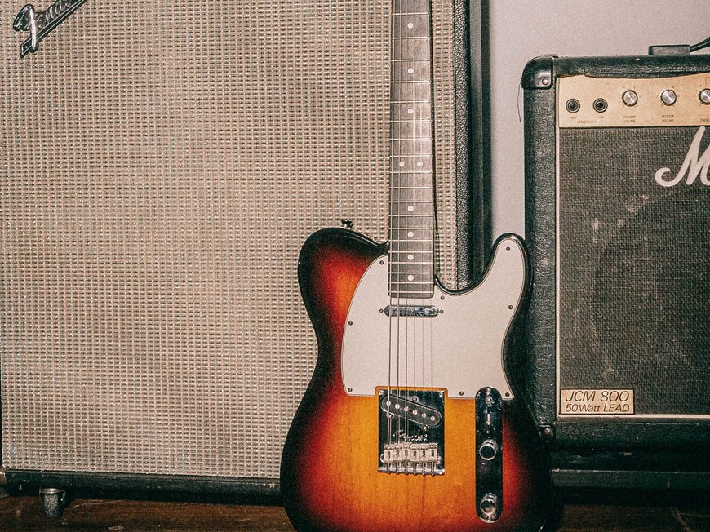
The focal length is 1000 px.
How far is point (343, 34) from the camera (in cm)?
126.9
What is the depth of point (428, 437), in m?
1.171
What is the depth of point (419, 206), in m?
1.216
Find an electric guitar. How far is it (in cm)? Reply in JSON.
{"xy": [401, 333], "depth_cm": 119.5}
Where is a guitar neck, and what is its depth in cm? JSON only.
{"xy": [410, 108], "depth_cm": 122.5}
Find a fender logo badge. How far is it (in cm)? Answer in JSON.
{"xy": [48, 15], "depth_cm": 131.5}
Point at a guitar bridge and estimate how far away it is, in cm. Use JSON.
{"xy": [410, 432], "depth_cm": 117.4}
